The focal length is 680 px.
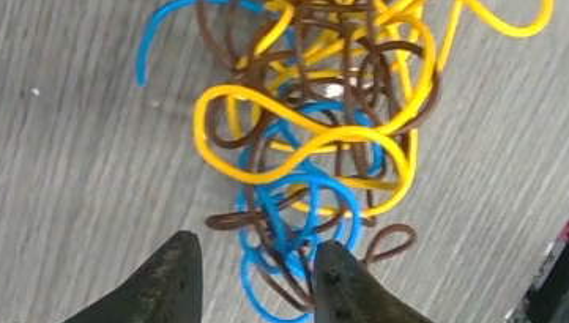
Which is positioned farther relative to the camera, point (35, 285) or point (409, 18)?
point (35, 285)

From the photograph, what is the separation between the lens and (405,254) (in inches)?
8.93

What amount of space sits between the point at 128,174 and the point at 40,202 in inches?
1.00

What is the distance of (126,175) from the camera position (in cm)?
18.9

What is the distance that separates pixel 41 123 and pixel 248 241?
0.069m

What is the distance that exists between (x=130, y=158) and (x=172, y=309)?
0.308 feet

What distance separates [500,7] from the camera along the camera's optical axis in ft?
0.640

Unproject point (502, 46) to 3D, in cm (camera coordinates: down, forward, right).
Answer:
(-3.4, 20.1, 6.3)

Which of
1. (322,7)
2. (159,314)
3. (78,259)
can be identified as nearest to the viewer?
(159,314)

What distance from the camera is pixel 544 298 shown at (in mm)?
254

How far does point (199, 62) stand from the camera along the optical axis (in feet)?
0.590

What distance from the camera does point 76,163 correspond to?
18.4 centimetres

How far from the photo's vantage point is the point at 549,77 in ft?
0.690

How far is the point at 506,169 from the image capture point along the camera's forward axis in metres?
0.222

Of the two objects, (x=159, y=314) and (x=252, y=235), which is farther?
(x=252, y=235)

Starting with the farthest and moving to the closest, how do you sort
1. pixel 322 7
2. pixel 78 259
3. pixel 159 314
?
pixel 78 259
pixel 322 7
pixel 159 314

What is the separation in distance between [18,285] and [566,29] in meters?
0.178

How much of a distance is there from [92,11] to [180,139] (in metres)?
0.042

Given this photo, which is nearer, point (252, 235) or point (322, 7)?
point (322, 7)

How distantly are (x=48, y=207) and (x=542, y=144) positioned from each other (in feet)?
0.503

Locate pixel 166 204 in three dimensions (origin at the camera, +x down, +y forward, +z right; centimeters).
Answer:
(1.2, 19.6, -3.4)

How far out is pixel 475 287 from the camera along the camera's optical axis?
24.2cm

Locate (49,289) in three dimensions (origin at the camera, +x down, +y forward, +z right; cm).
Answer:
(3.8, 19.9, -6.9)
